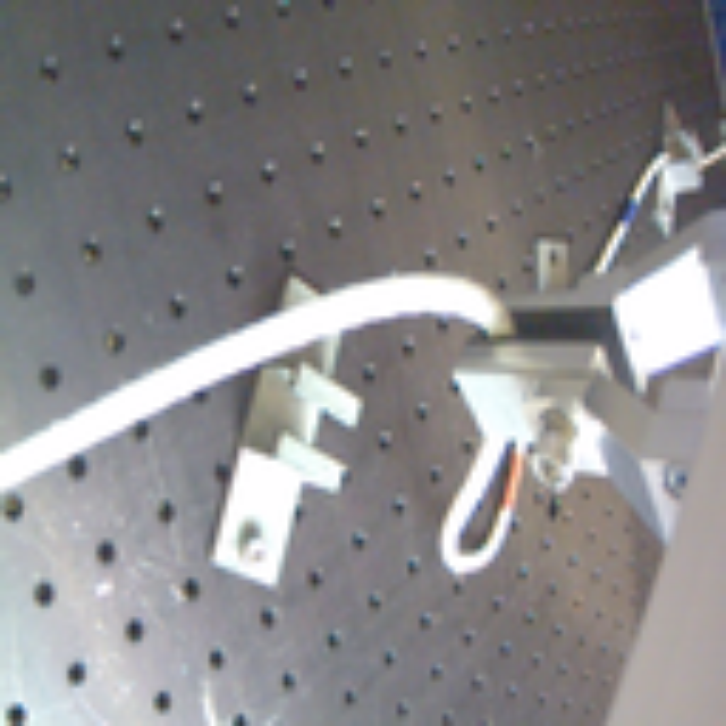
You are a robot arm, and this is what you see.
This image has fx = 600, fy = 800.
The point at (36, 207) is how far from the camera? Answer in a sentence.
=> From where the picture was taken, the point at (36, 207) is about 17.3 centimetres away.
Which is at less depth: the point at (484, 76) or the point at (258, 48)? Answer in a sentence.
=> In the depth comparison of the point at (484, 76) and the point at (258, 48), the closer one is the point at (258, 48).
is the point at (547, 575) behind the point at (87, 473) depth-wise
Write 1 for yes and 0 for no.
=> 1
What distance is there between the point at (82, 309) and the point at (258, 48)? Answer in a sentence.
=> The estimated distance from the point at (258, 48) to the point at (82, 309) is 10.3 centimetres.
If I'm looking through this camera, how far away is the point at (82, 309)? Answer in a sentence.
=> In this image, the depth of the point at (82, 309) is roughly 18.3 centimetres.
depth from camera for the point at (25, 167)
Answer in a sentence.
=> The point at (25, 167) lies at roughly 17.1 centimetres from the camera.
